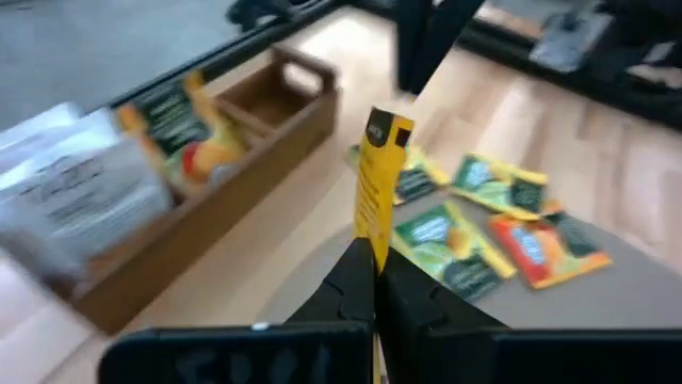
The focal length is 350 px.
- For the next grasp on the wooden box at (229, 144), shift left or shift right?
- My answer: left.
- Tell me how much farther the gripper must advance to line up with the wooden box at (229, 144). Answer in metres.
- Around 0.165 metres to go.
